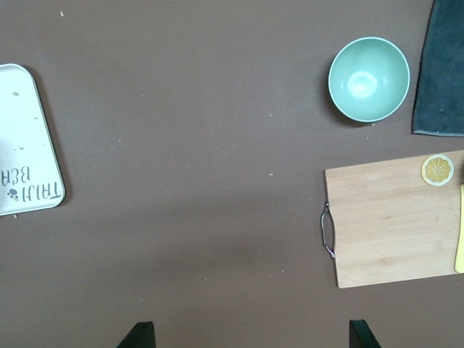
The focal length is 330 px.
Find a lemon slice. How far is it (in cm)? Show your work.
Pixel: (438, 170)
Edge pixels: (421, 170), (454, 170)
Size in the image = 454 - 421 = 33 px
True size ≈ 6.0 cm
Depth = focal length × true size / size in the image = 330 × 6.0 / 33 = 60.0 cm
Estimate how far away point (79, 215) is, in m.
0.646
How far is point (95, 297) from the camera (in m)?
0.678
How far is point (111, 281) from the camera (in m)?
0.671
